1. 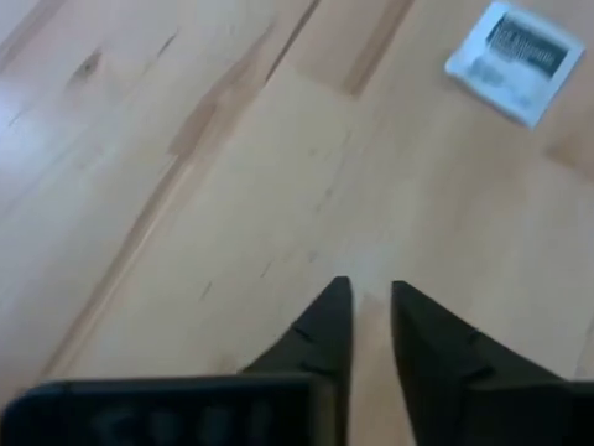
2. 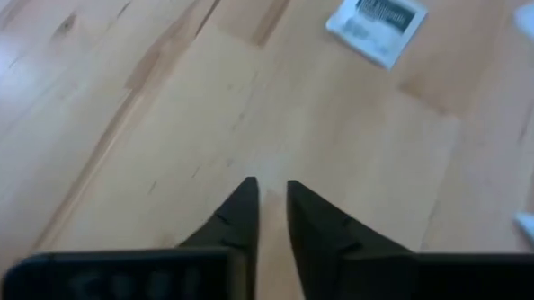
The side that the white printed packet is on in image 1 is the right.
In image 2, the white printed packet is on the right.
